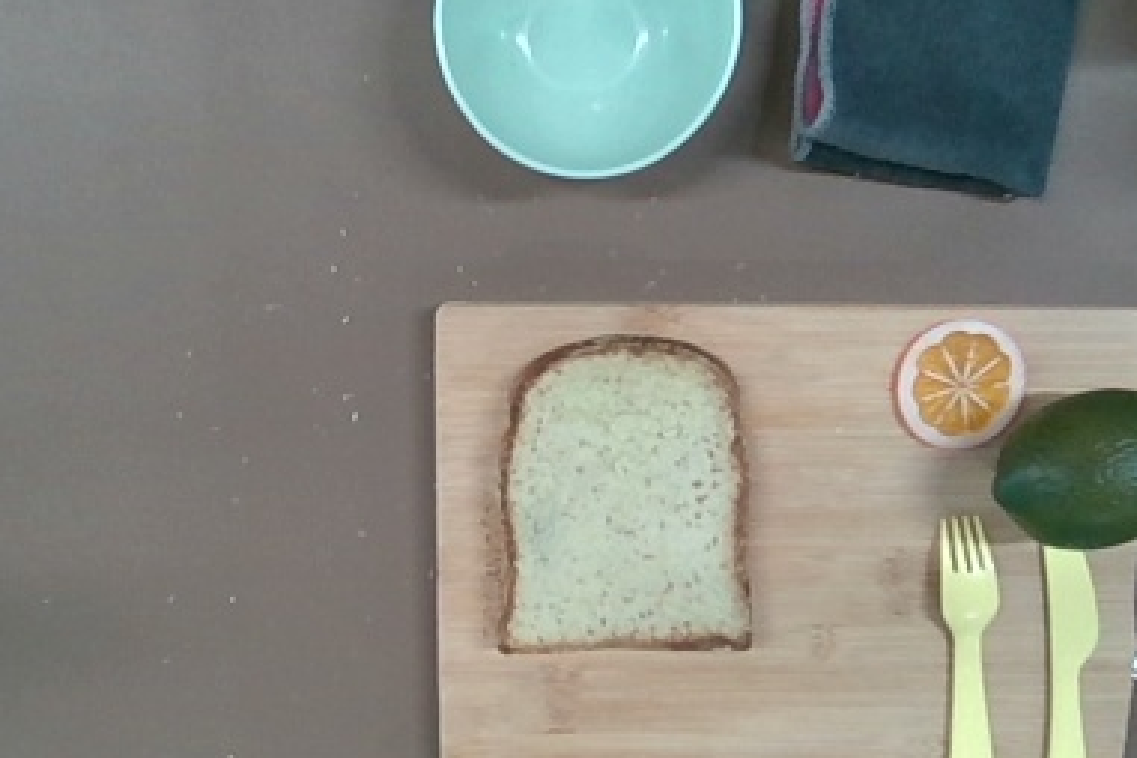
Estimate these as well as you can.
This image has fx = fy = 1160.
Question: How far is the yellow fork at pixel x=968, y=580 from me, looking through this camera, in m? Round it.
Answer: 0.52 m, roughly.

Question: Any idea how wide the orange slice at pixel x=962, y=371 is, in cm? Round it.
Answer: I'd estimate 6 cm.

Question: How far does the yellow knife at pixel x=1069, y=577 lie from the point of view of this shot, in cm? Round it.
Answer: That's 53 cm.

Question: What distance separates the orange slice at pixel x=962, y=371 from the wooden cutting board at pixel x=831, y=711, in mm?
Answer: That's roughly 172 mm.

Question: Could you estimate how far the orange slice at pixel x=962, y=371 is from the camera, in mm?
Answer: It's roughly 511 mm from the lens.

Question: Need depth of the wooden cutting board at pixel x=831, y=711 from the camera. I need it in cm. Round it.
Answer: 55 cm, roughly.

